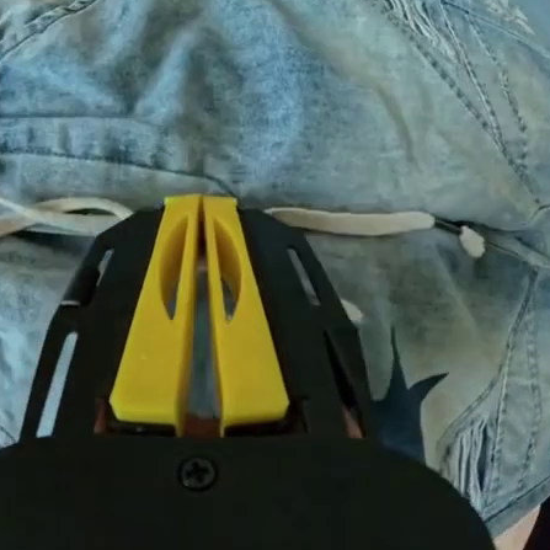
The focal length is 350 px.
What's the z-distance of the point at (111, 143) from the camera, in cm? Its depth is about 16.2 centimeters.
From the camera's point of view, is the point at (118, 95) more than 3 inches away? yes
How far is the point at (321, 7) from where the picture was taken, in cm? I'd say 25.0 centimeters.
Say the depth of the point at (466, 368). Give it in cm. The camera is 26.8 centimeters from the point at (466, 368).
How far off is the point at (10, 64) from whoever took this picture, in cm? The depth is 14.3 centimeters.
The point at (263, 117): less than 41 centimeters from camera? yes
